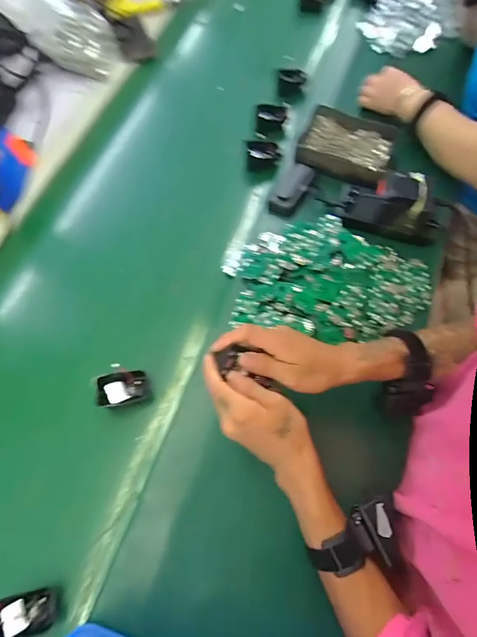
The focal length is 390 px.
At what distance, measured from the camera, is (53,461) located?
928mm

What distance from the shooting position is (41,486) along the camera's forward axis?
2.954 feet

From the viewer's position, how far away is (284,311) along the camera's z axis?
0.565m

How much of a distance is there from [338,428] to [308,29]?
1064 mm

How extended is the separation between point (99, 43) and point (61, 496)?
1.022 m

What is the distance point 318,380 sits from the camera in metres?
0.416

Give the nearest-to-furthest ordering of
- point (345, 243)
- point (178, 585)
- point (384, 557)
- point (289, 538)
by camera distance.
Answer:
1. point (384, 557)
2. point (178, 585)
3. point (289, 538)
4. point (345, 243)

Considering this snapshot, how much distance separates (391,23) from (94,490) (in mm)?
1283

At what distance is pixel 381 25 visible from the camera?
2.865 feet

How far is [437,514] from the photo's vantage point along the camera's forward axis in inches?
12.63

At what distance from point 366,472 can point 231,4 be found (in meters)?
1.099

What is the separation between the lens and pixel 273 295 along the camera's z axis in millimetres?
573

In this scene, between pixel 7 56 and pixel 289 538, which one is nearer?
pixel 289 538

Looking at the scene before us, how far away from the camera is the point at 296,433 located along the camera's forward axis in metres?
0.400

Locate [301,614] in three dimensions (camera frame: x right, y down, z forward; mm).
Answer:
(73, 341, 448)

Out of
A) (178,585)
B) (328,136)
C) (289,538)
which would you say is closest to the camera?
(178,585)

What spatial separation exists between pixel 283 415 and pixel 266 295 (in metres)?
0.225

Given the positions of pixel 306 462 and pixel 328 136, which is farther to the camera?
pixel 328 136

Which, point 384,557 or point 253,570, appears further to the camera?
point 253,570

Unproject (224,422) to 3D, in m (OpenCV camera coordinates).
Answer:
(-0.015, 0.106, 0.396)

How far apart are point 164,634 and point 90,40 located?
1049mm

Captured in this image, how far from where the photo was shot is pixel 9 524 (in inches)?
33.23

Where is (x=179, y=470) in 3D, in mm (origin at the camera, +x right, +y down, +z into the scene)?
(-77, 199, 507)
